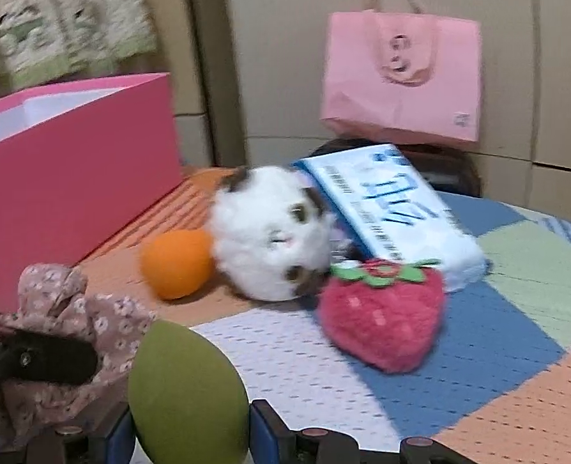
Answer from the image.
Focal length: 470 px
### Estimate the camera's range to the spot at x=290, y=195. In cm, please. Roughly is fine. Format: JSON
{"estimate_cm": 25}

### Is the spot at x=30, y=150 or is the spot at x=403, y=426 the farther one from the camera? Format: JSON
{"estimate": "spot at x=30, y=150"}

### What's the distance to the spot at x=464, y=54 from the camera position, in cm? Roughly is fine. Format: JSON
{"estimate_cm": 85}

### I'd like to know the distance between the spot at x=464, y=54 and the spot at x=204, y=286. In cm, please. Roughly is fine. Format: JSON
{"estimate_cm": 79}

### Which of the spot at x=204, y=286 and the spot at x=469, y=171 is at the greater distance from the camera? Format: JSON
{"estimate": "spot at x=469, y=171"}

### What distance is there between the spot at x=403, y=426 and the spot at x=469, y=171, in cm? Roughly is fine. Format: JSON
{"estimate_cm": 79}

